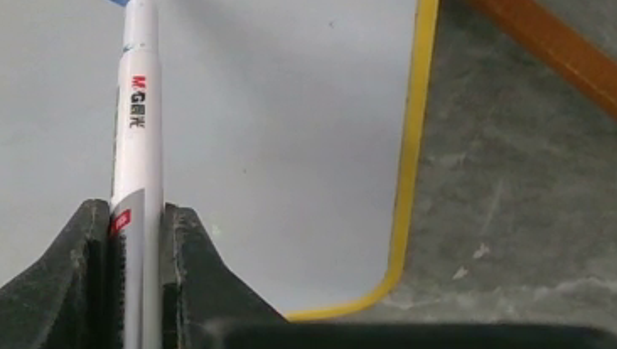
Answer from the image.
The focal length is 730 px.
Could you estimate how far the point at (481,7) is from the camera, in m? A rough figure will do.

About 0.37 meters

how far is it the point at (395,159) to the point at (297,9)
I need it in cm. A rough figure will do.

About 7 centimeters

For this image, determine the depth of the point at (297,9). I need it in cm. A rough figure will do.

About 22 centimeters

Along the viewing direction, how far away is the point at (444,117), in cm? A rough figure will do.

About 37 centimeters

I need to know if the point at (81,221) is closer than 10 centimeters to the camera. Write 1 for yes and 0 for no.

0

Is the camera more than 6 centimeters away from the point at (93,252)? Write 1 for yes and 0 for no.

1

